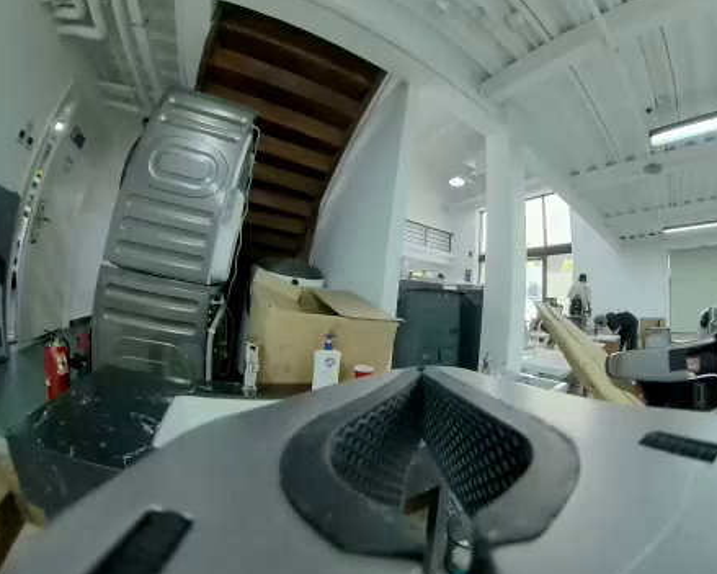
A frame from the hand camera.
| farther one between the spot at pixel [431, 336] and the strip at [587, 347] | spot at pixel [431, 336] |
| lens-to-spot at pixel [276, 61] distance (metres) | 1.3 |
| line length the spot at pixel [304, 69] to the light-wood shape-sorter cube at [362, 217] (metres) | no light-wood shape-sorter cube visible |
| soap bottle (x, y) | [325, 362] |
